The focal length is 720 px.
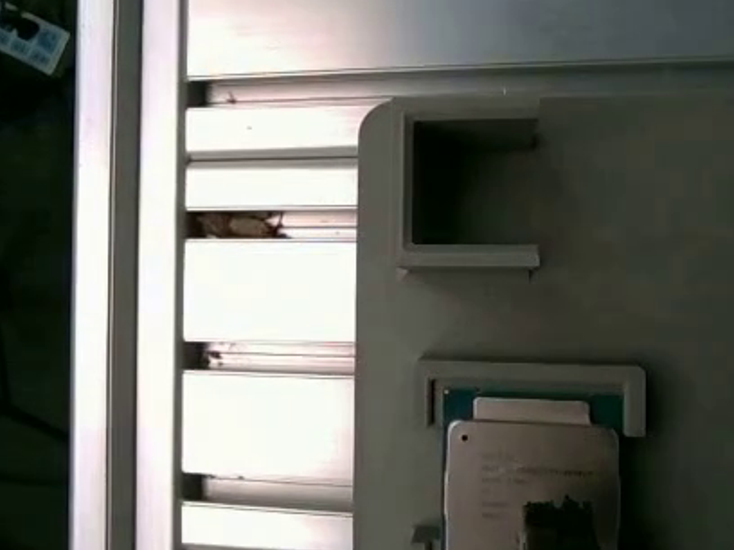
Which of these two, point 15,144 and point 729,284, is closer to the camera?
point 729,284

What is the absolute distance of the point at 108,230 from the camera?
0.691 ft

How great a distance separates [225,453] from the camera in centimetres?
20.8

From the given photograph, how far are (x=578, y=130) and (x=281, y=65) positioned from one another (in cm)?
8.7

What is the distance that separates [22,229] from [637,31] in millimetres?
933

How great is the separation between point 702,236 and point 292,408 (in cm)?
11.9

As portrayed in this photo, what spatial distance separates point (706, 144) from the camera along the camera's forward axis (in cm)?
17.9

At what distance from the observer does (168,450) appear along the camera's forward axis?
210mm

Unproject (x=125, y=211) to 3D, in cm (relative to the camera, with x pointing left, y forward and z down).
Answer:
(7.2, 21.2, -1.9)

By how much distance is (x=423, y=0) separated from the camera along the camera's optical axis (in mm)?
202

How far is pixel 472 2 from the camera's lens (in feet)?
0.654

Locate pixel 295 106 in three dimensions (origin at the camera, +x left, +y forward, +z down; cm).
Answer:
(2.1, 20.8, -4.9)

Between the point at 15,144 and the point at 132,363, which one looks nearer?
the point at 132,363

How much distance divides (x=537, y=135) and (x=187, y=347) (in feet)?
0.382

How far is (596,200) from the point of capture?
183 mm

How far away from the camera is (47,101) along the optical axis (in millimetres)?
938

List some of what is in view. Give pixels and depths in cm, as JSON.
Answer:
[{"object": "cpu", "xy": [529, 471], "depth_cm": 17.3}, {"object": "grey tray", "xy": [727, 310], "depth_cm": 17.6}]
